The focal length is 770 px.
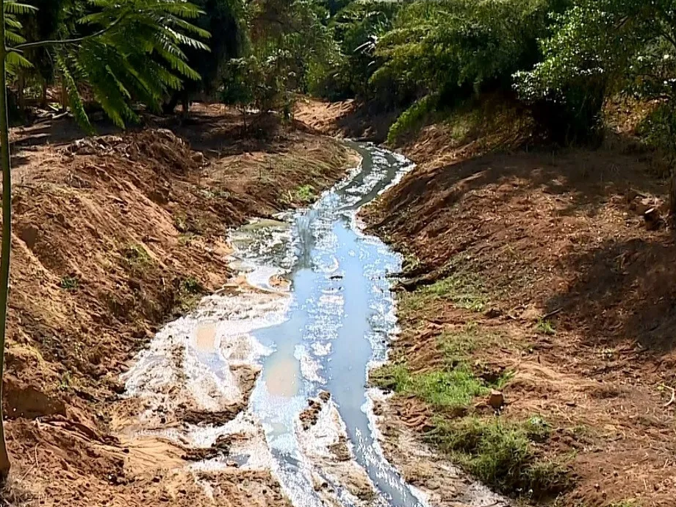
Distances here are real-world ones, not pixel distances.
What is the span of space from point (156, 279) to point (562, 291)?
849 centimetres

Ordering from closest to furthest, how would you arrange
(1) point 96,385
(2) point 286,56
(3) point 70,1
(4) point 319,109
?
1. (1) point 96,385
2. (3) point 70,1
3. (2) point 286,56
4. (4) point 319,109

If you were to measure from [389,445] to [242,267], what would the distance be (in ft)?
31.1

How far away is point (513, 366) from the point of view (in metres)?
12.8

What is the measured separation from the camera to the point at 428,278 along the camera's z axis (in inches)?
726

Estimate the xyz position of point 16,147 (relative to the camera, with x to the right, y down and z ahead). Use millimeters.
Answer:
(-10170, -3360, 23575)

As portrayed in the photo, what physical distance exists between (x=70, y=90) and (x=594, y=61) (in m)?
13.0

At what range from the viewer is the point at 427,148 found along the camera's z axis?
37.2 metres

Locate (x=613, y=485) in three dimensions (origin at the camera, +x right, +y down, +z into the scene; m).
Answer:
(3.26, 2.76, 9.45)

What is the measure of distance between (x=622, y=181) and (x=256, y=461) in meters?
13.9

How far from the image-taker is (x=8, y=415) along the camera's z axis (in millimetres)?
10067

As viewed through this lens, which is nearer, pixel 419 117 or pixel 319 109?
pixel 419 117

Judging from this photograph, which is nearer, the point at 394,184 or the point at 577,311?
the point at 577,311

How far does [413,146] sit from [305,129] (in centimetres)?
640

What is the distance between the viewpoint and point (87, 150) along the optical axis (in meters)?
22.3

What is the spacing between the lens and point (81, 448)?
9831 millimetres

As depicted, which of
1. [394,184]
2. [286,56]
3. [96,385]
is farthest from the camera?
[286,56]

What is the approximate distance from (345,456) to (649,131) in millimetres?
10639

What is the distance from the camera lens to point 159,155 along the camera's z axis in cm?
2586

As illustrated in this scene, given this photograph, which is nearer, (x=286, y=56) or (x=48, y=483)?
(x=48, y=483)

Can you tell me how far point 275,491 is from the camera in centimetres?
989

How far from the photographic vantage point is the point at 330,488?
1009cm

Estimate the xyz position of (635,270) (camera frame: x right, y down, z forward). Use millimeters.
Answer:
(5560, 318, 14830)
